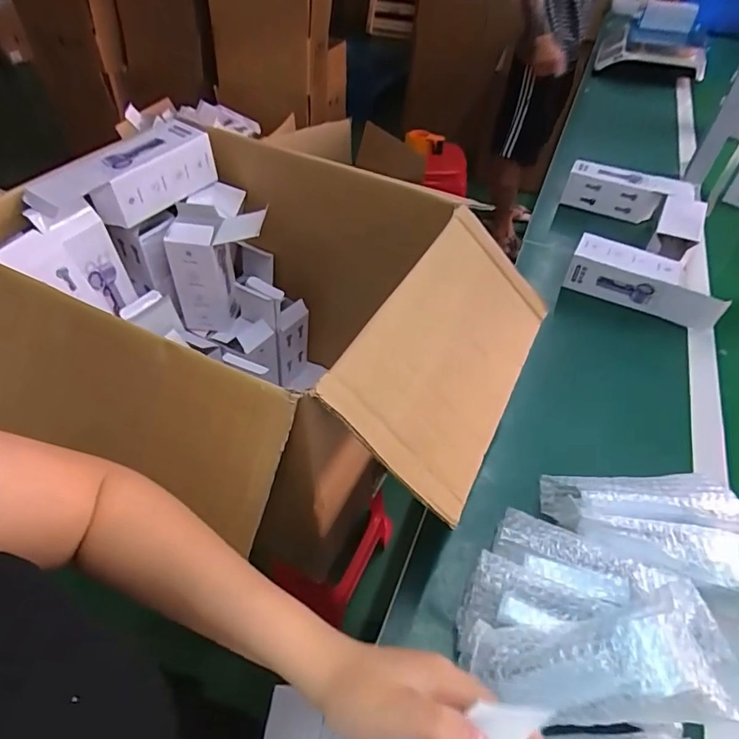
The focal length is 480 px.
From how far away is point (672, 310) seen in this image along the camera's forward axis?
80.2 centimetres

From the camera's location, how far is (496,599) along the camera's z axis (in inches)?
18.05

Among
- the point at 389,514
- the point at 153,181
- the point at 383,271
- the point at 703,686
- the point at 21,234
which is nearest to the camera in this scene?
the point at 703,686

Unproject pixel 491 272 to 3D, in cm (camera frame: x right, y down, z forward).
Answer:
(14.4, -11.5, 57.2)

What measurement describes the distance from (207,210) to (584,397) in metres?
0.738

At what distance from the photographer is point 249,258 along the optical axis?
2.756 ft

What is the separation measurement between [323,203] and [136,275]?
1.000 feet

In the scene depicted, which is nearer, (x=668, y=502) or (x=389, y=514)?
(x=668, y=502)

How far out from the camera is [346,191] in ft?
2.220

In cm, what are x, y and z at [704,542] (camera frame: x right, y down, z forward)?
(33.2, 17.2, 47.8)

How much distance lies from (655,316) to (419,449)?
603 millimetres

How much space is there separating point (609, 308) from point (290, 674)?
31.38 inches

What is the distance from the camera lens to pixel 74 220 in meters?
0.624

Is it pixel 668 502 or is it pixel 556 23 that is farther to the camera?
pixel 556 23

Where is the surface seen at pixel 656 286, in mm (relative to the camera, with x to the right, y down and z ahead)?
(472, -136, 794)

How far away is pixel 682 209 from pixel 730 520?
70.5 cm

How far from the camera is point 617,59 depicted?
1.875 m

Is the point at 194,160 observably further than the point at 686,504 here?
Yes

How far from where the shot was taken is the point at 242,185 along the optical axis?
29.91 inches

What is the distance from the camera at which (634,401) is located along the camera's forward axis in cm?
87.3

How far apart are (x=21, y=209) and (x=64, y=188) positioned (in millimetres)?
55

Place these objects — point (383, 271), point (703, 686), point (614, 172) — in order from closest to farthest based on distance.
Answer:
point (703, 686) → point (383, 271) → point (614, 172)

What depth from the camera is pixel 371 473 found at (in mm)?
717
